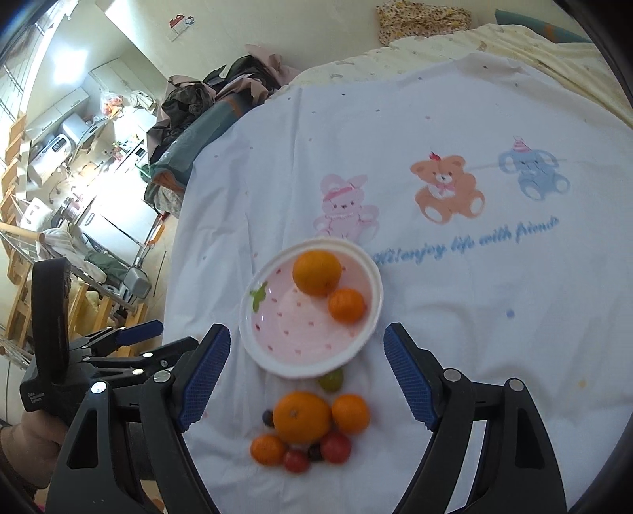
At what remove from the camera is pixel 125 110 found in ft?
6.127

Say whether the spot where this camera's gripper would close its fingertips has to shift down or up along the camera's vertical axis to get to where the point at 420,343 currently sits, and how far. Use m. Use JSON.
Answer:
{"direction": "down", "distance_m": 0.048}

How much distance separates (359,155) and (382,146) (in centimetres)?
4.7

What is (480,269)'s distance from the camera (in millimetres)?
227

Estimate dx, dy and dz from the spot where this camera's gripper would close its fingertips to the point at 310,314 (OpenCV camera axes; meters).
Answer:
(0.004, 0.031, 0.191)

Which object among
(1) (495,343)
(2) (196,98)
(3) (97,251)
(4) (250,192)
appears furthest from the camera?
(3) (97,251)

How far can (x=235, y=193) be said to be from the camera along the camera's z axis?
1.718ft

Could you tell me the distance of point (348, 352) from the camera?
247mm

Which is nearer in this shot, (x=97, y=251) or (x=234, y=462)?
(x=234, y=462)

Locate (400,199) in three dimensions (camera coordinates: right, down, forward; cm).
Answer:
(13.8, -9.4, 33.2)

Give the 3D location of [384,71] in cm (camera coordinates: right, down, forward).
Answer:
(26.4, -65.2, 61.0)

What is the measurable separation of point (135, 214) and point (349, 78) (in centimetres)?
249.4

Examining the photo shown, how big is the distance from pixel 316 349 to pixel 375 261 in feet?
0.442

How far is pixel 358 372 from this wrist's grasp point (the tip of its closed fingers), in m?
0.155

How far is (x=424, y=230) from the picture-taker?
0.290 metres

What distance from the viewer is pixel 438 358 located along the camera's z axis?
208mm

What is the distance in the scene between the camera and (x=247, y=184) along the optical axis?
1.734 ft

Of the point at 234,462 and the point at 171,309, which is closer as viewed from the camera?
the point at 234,462

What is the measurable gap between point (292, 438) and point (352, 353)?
113mm

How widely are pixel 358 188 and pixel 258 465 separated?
433 millimetres

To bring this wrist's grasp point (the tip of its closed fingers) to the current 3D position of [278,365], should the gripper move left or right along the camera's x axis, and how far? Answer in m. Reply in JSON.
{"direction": "left", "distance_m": 0.035}

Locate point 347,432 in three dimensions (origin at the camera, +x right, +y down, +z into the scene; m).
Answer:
(0.041, 0.170, 0.199)

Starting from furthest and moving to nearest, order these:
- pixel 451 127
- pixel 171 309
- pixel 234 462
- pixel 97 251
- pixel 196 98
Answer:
1. pixel 97 251
2. pixel 196 98
3. pixel 171 309
4. pixel 451 127
5. pixel 234 462

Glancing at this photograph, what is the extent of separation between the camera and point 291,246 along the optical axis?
0.370 meters

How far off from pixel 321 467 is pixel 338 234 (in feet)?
1.041

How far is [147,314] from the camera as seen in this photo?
1491 mm

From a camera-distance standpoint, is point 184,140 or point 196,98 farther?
point 196,98
